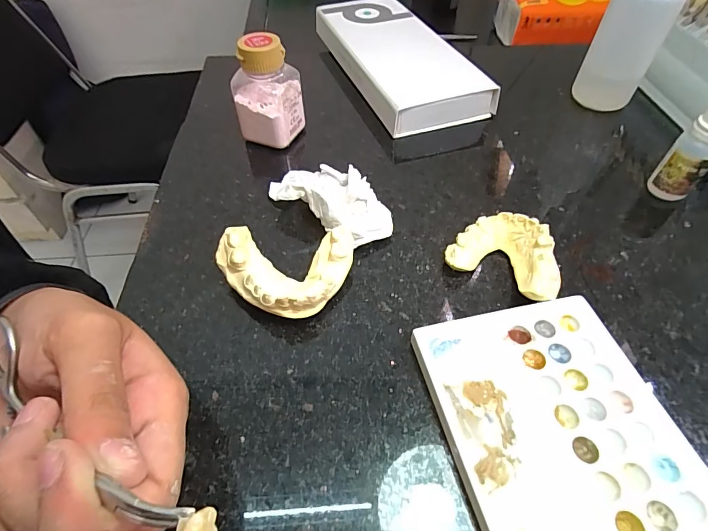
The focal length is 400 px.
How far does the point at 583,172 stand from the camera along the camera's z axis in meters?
0.305

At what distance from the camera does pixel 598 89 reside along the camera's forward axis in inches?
13.30

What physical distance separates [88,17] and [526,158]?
1453mm

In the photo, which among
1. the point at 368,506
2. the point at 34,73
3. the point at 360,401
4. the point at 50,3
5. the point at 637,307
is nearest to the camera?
the point at 368,506

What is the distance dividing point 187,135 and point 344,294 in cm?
20.7

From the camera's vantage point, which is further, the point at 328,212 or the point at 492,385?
the point at 328,212

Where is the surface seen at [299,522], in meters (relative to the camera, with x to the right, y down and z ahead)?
(-0.021, 0.101, 0.158)

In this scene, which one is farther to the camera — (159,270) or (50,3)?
(50,3)

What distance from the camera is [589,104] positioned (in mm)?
347

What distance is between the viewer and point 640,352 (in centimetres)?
20.4

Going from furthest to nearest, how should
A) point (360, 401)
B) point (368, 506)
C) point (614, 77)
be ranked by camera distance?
1. point (614, 77)
2. point (360, 401)
3. point (368, 506)

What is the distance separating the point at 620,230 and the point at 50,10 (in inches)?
61.98

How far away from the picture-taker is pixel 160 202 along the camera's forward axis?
0.278 meters

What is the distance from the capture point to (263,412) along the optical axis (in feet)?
0.609

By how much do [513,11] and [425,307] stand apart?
1.758 feet

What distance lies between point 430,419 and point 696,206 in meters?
0.319

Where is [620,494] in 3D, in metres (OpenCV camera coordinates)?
(0.103, 0.088, 0.155)

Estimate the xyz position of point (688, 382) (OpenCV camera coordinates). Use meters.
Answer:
(0.161, 0.056, 0.194)

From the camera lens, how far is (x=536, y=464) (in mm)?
161

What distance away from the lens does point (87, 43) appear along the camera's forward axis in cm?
125.0

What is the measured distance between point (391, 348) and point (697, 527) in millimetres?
133

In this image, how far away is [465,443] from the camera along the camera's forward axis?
0.166 meters

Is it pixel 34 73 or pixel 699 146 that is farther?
pixel 34 73
